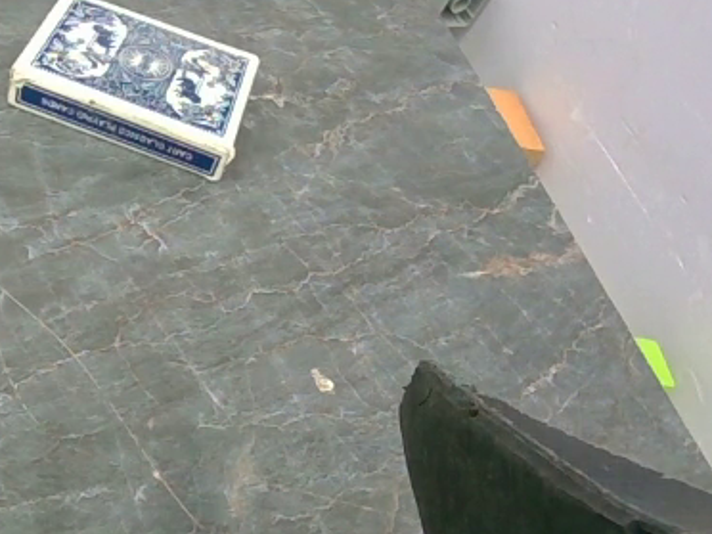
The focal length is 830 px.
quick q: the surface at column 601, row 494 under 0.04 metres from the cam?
no
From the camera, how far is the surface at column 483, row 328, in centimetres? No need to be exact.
34
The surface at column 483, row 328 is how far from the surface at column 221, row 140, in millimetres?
124
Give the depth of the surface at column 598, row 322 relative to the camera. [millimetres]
367
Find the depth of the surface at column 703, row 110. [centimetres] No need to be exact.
40
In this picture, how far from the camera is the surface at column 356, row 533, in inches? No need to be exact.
10
